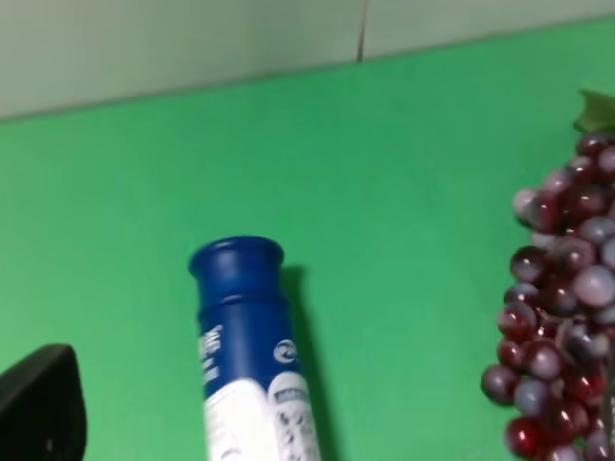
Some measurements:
Euclidean point (x=553, y=397)–the bottle at (x=244, y=350): 14.0 cm.
which nearer the bottle at (x=244, y=350) vs point (x=27, y=208): The bottle at (x=244, y=350).
camera-to-point (x=553, y=397) distance: 30.0 cm.
more distant: point (x=267, y=387) or point (x=159, y=39): Point (x=159, y=39).
point (x=27, y=208)–point (x=159, y=39) distance: 15.8 cm.
depth excess of point (x=601, y=12) over point (x=77, y=293): 15.2 cm.
depth at point (x=208, y=11): 47.8 cm.
